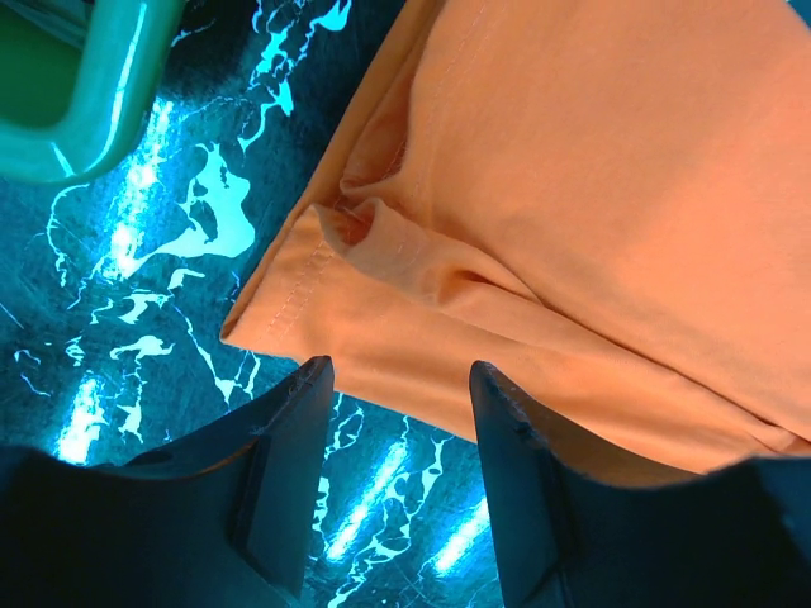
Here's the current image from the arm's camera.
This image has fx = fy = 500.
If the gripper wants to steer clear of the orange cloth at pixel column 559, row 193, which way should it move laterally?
left

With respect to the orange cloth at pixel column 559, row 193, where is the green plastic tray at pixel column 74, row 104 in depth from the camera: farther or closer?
closer

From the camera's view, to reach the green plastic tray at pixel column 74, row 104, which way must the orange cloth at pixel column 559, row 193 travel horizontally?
left

